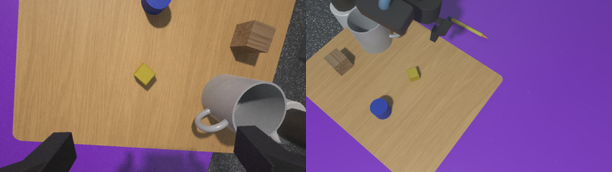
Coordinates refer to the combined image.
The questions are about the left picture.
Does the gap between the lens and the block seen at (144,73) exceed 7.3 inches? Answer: Yes.
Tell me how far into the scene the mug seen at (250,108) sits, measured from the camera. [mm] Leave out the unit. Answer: 298
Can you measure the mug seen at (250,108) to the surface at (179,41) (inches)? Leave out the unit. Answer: 6.7
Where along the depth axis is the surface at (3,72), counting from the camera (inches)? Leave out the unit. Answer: 9.5
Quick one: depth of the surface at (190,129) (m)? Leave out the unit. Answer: 0.315
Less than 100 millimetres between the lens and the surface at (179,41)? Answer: No.
